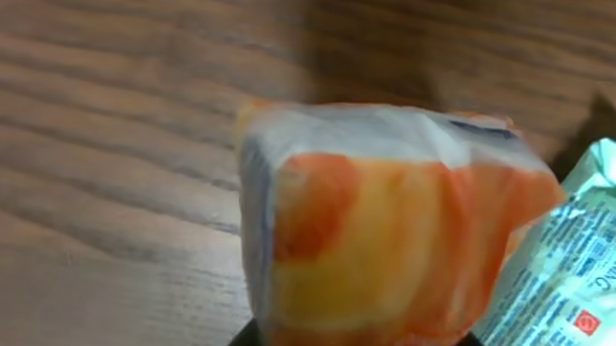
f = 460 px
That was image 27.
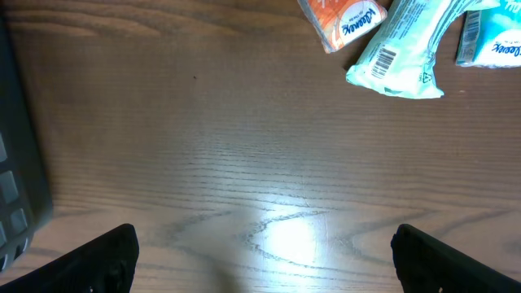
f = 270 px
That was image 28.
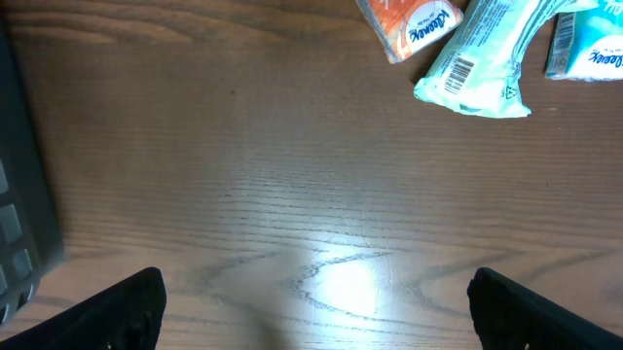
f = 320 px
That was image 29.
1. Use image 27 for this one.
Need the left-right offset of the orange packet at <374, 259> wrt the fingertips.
Roughly 0.2 inches right.
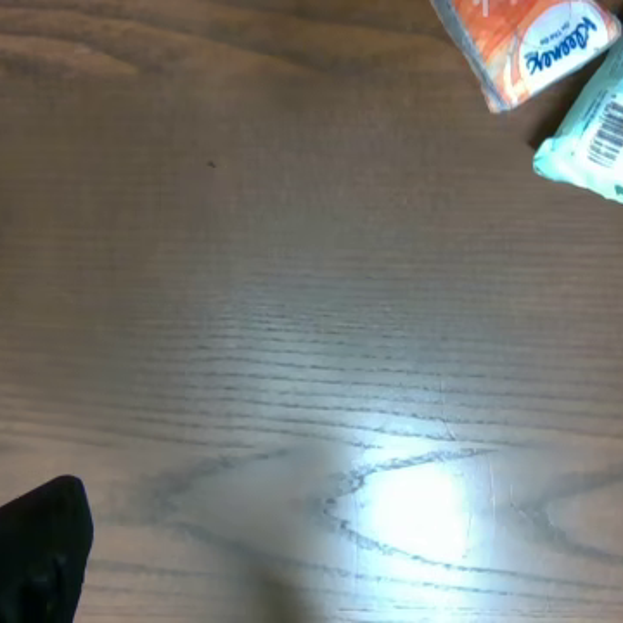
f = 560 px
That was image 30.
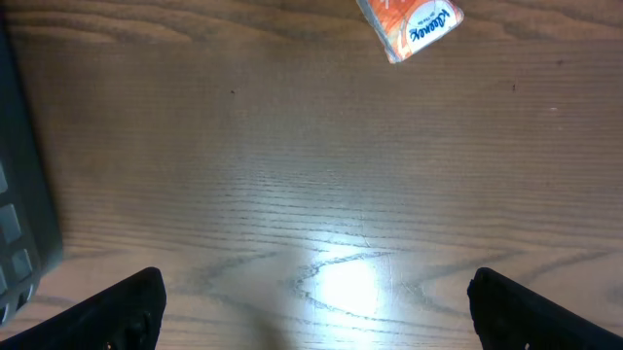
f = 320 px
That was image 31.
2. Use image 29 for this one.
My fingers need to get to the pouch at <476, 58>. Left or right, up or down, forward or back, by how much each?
4.3 inches right, 2.0 inches up and 6.1 inches forward, gripper frame.
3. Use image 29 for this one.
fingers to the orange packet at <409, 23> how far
7.4 inches from the fingertips.
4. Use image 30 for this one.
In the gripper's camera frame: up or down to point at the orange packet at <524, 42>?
Direction: up.
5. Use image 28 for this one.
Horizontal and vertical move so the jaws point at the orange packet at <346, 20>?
Just 2.6 inches right and 2.8 inches up.
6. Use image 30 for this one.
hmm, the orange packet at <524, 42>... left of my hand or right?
From what I can see, right.
